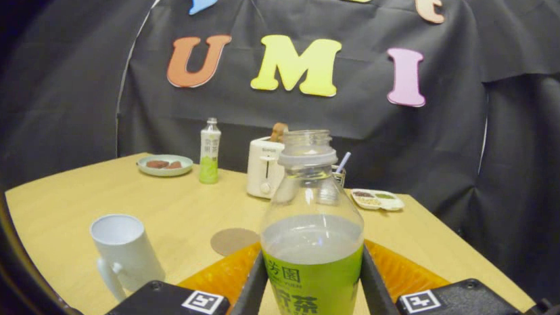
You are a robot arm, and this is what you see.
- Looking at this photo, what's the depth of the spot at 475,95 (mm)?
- 640 mm
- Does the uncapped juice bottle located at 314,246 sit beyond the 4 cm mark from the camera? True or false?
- true
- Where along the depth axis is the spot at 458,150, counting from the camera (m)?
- 0.697 m
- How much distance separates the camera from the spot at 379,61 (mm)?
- 741 mm
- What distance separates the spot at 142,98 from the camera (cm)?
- 86.6 cm
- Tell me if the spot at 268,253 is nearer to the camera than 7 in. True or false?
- true
